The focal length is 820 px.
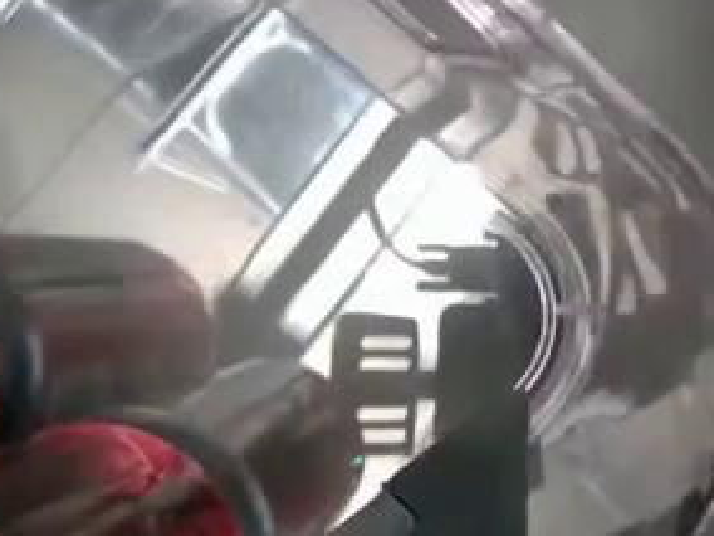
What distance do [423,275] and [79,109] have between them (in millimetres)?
86

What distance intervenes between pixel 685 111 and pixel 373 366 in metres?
0.089

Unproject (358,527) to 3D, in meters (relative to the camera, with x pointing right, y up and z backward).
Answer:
(0.000, -0.022, -0.068)

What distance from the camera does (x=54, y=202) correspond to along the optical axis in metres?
0.201

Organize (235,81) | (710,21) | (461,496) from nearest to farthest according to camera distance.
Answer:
(461,496) < (710,21) < (235,81)

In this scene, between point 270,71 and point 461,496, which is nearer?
point 461,496

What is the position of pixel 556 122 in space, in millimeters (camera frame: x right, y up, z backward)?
(44, 32, -174)

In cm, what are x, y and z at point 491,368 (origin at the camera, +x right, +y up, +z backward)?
(3.0, -2.2, -17.6)

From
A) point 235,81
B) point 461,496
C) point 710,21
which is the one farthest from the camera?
point 235,81

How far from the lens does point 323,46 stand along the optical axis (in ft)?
0.609

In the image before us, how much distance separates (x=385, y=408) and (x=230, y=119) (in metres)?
0.073

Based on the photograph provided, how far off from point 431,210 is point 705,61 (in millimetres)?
69

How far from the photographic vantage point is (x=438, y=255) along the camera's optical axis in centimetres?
17.9

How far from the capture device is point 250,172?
0.623 ft

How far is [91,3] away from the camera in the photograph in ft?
0.652

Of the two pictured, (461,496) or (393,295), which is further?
(393,295)

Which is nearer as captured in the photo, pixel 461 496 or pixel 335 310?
pixel 461 496

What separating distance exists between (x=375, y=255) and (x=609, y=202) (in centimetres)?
5.3

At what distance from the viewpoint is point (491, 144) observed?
0.177 metres

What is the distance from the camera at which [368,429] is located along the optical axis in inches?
7.16

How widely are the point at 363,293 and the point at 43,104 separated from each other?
0.275 feet

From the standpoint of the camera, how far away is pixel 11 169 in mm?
204

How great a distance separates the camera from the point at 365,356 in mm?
183
